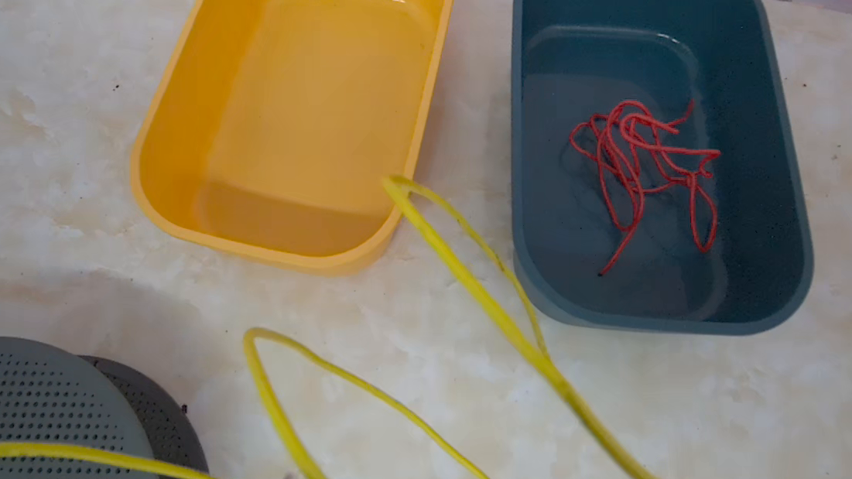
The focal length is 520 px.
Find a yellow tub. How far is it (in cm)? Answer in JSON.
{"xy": [293, 92], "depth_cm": 38.9}
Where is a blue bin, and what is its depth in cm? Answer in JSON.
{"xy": [634, 24], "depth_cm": 39.8}
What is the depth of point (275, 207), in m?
0.36
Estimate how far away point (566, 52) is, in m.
0.40
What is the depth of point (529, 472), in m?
0.31
